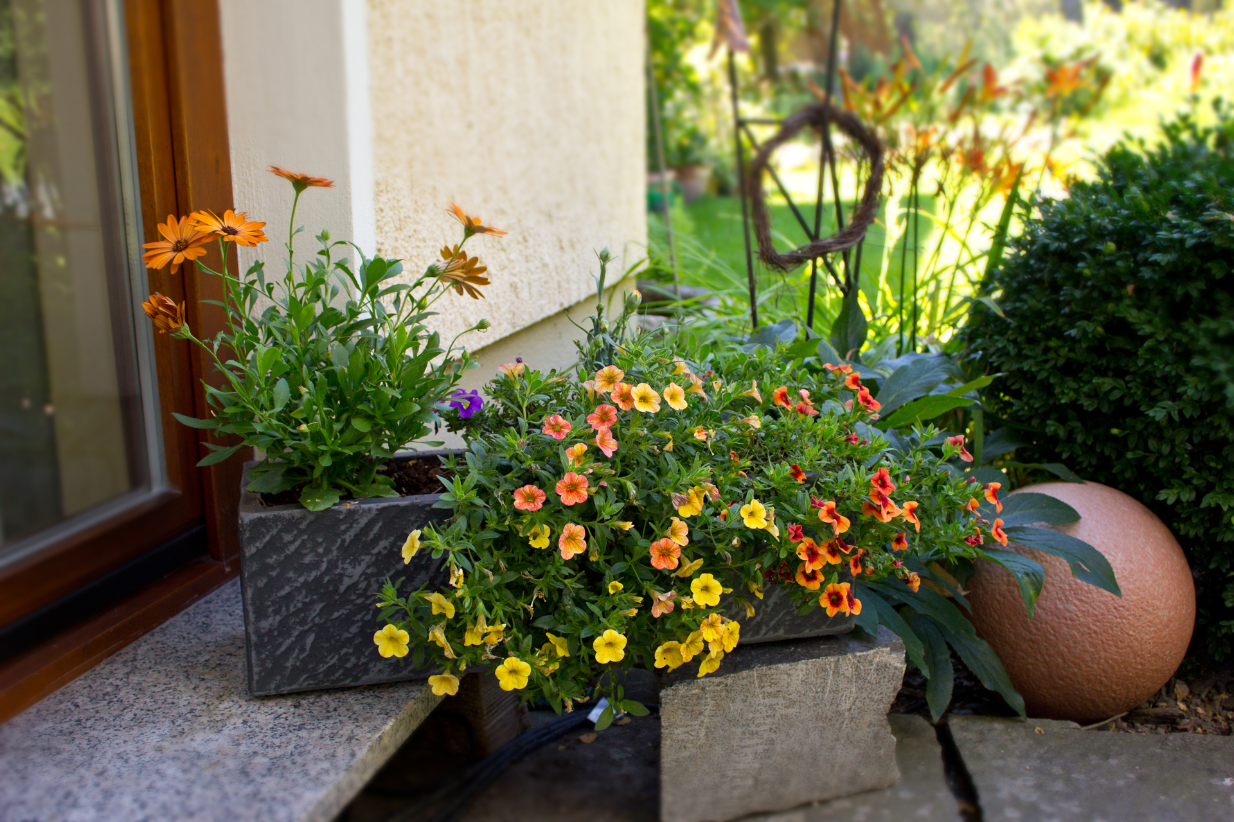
Say whether the green leaf at (x=1070, y=552) sits closer to the lens than the twig ring ornament at (x=862, y=210) does.
Yes

What is the distance between the camera and the surface at (x=682, y=521)?
Approximately 1.03 meters

Checking: how far is the terracotta sphere ornament at (x=1090, y=620) from my camera right now?
Approximately 1.29 meters

What's the 3D distance the surface at (x=1204, y=490) to the twig ring ornament at (x=862, y=210)?
Approximately 0.60 meters

The surface at (x=1204, y=490) or the surface at (x=575, y=635), farther from camera?
The surface at (x=1204, y=490)

For this image, is the surface at (x=124, y=699) less than 0.5 meters away from the camera?
No

need distance the surface at (x=682, y=521) to the terracotta sphere ornament at (x=1090, y=620)
Approximately 0.60 meters

